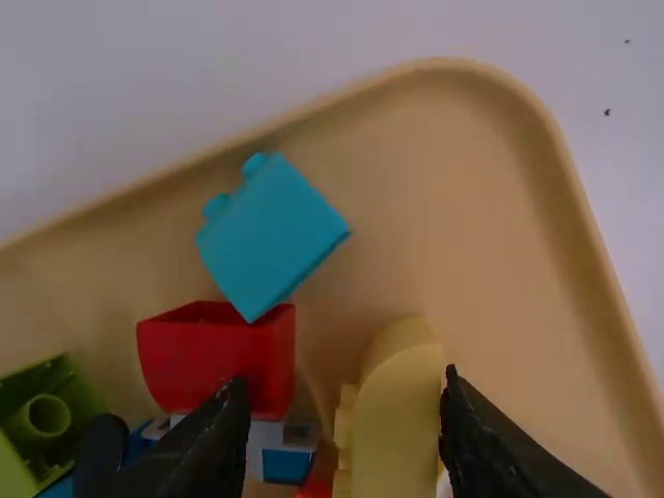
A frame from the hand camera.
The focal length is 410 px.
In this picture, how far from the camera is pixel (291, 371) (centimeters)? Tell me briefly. 12.0cm, roughly.
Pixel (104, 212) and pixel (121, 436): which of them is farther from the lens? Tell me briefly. I'd go with pixel (104, 212).
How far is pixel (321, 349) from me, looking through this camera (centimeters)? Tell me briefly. About 12.6cm from the camera.
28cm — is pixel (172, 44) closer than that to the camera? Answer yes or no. yes
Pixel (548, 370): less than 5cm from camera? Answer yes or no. no
